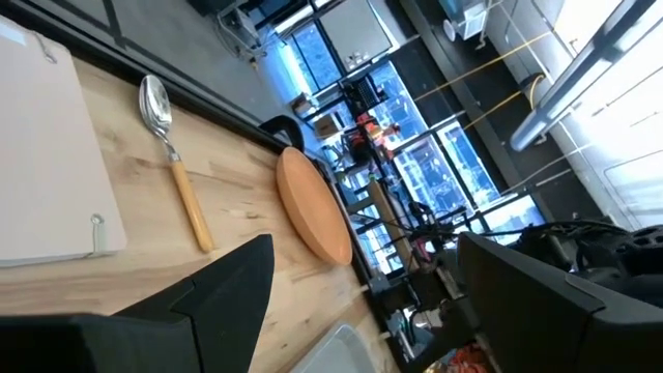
> what is distance of the napkin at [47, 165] to the camera
(in meters) Round it. Use a full sentence.
The estimated depth of the napkin from the camera is 0.21 metres.
> hmm, the napkin... left of my hand or right? Tell me briefly.
The napkin lies to the gripper's left.
